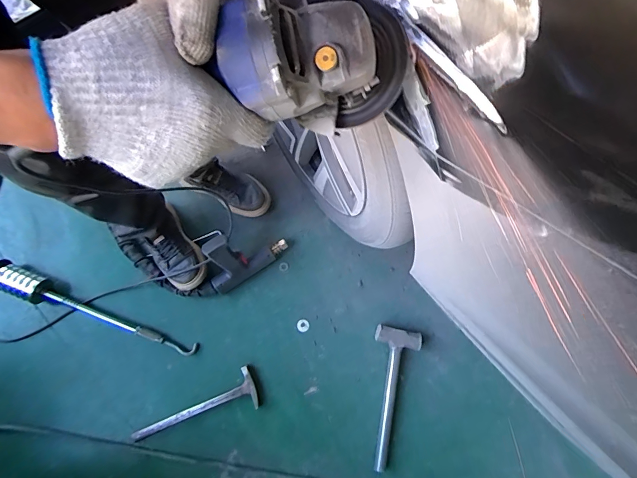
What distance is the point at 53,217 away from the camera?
100.9 centimetres

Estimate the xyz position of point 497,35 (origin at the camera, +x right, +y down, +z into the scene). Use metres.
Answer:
(0.111, -0.126, 0.231)

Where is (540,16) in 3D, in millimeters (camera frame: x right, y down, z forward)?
(124, -124, 207)

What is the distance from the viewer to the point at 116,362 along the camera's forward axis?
94.9cm

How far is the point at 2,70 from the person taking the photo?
19.1cm

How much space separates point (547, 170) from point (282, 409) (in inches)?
31.16

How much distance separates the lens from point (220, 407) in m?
0.889

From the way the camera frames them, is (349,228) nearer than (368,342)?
Yes

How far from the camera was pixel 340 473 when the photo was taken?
82.9cm

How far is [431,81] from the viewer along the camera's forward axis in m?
0.287

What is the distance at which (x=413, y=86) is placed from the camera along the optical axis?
306 millimetres

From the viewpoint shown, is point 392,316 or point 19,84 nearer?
point 19,84

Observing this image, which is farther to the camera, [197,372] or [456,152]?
[197,372]

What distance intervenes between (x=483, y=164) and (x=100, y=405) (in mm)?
970

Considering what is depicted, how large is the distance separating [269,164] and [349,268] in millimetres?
357

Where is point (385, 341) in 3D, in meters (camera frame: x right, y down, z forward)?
(0.161, 0.246, 0.889)

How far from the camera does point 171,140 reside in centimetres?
22.9

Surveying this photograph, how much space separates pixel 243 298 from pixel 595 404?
28.66 inches

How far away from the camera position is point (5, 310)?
0.886 meters

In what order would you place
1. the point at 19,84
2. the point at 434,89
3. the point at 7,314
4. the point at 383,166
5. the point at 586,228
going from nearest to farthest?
1. the point at 19,84
2. the point at 586,228
3. the point at 434,89
4. the point at 383,166
5. the point at 7,314

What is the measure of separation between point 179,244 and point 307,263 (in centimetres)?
32.4

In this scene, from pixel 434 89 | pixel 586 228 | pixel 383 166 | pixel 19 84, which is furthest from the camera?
pixel 383 166

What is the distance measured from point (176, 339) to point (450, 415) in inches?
26.42
